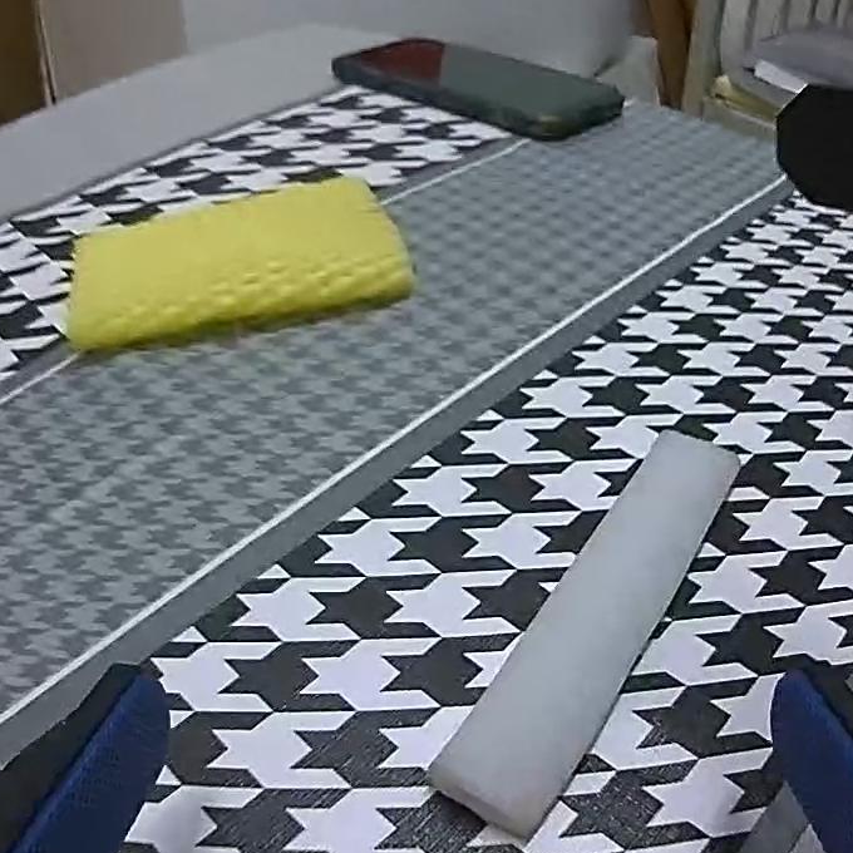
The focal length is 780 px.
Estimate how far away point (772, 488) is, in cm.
19.2
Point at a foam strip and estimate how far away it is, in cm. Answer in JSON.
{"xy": [513, 757], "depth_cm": 13.1}
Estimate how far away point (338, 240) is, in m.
0.247
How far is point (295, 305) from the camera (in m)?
0.235
